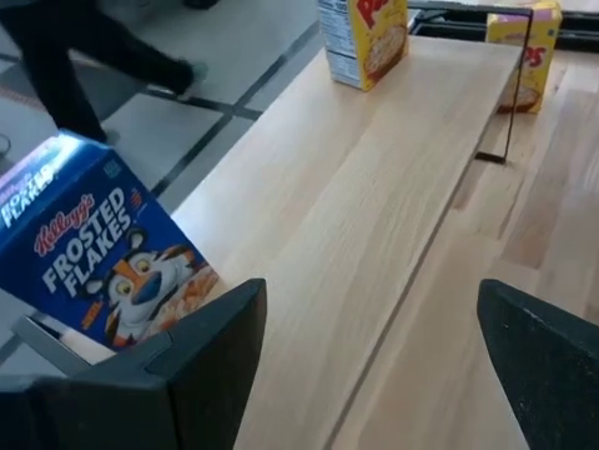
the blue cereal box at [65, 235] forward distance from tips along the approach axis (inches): 2.7
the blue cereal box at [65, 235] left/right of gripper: left
